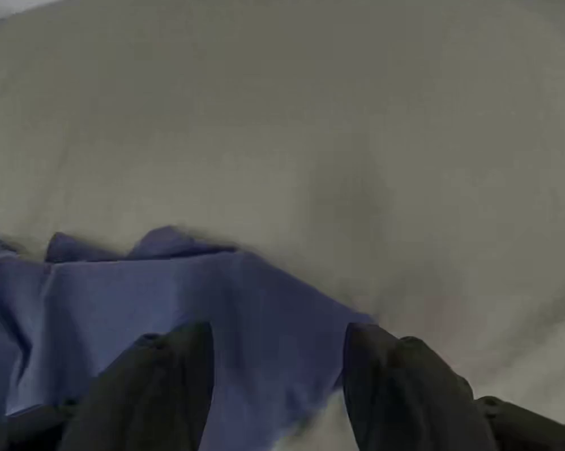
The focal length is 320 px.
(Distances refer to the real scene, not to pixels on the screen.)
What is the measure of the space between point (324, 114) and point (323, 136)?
0.024 m

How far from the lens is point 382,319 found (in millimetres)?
160

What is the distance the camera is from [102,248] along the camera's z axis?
0.191 metres

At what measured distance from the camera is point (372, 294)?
167mm

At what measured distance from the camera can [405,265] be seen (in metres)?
0.173

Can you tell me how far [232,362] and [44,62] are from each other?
19.21 inches

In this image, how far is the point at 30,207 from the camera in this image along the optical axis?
211 mm

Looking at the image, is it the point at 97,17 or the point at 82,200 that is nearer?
the point at 82,200

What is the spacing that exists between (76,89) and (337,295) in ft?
1.135

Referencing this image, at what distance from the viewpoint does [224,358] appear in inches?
6.66

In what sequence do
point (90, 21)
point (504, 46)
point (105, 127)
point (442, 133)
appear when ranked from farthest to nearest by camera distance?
point (90, 21) > point (504, 46) > point (105, 127) > point (442, 133)

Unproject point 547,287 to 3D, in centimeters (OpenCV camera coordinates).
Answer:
(16.2, 4.3, 15.3)

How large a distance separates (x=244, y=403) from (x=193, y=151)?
173mm

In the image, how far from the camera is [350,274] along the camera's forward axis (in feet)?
0.570

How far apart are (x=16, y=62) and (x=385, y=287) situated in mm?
630

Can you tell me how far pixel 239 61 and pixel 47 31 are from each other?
49.1 centimetres

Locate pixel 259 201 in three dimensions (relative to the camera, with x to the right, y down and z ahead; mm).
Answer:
(-14, -15, 201)

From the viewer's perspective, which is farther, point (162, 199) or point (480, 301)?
point (162, 199)

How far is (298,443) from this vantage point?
135 millimetres

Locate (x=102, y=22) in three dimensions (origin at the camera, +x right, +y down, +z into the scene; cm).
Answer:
(-30.2, -32.7, 40.4)

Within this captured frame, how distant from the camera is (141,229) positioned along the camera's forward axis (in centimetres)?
19.6

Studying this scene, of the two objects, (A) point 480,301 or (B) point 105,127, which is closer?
(A) point 480,301

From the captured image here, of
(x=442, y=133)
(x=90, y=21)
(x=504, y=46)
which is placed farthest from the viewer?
(x=90, y=21)
